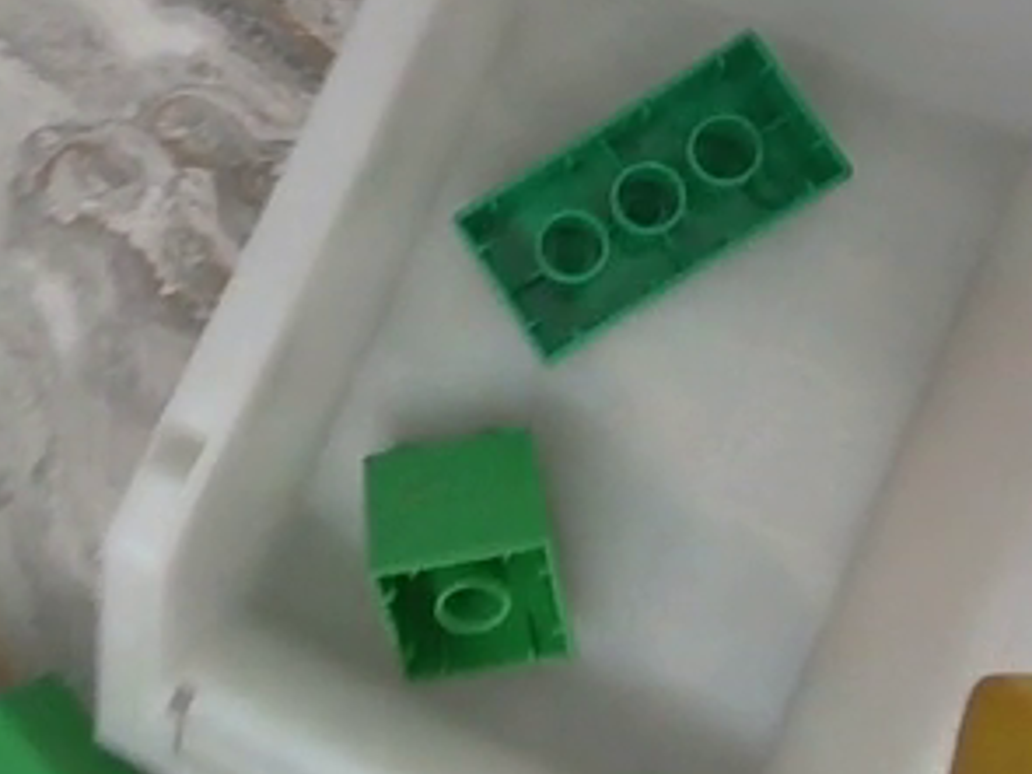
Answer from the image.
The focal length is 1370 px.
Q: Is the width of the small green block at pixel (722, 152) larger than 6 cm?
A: No
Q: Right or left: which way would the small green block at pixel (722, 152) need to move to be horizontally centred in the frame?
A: Left
